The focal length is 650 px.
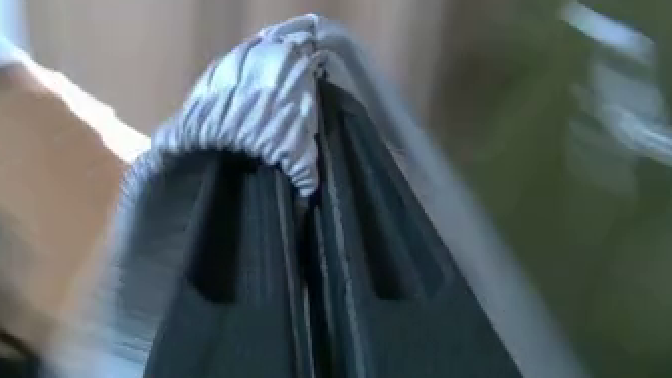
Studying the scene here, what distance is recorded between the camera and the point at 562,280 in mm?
387

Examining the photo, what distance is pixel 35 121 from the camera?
60.74 inches

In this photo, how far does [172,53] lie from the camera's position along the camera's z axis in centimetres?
99.5

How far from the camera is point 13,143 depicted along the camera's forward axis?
1470mm

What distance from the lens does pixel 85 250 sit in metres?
1.25

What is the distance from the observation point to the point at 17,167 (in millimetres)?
1411
